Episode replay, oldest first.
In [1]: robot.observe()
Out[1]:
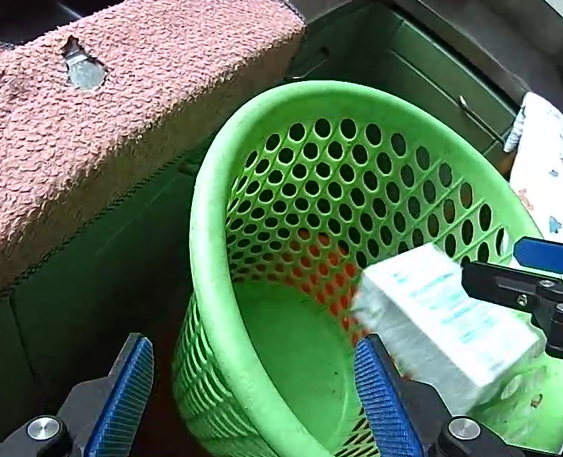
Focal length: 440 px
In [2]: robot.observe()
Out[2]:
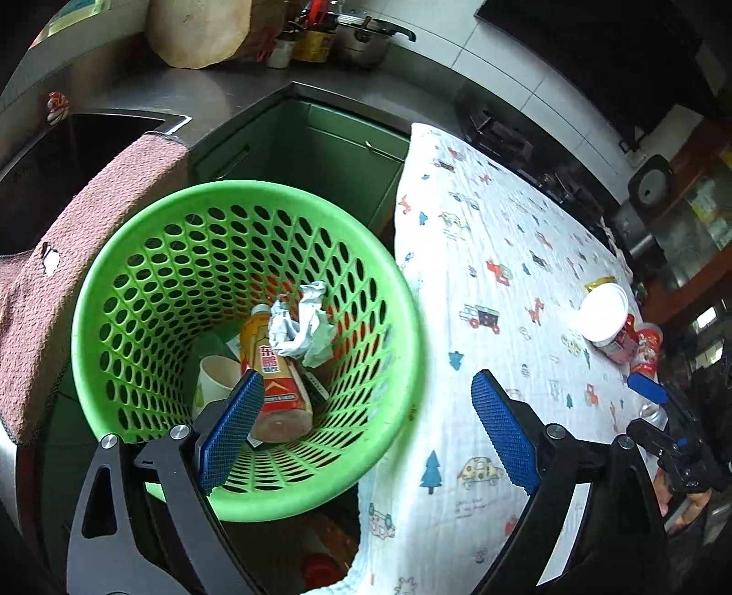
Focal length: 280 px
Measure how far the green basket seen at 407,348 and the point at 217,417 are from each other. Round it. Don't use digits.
Fifteen centimetres
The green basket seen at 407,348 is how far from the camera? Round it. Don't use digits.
Twenty-one centimetres
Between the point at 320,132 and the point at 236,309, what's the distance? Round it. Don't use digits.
Forty-eight centimetres
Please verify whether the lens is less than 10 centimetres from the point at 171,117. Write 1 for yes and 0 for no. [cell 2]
0
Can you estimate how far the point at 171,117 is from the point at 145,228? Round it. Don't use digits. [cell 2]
Twenty-seven centimetres
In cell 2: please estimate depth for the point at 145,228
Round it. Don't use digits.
Eighteen centimetres
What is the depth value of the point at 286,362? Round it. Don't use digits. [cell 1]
Forty-two centimetres
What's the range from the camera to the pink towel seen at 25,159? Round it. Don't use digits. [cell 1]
Eighteen centimetres
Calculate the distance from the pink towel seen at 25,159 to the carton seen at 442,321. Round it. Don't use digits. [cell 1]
Twenty-four centimetres
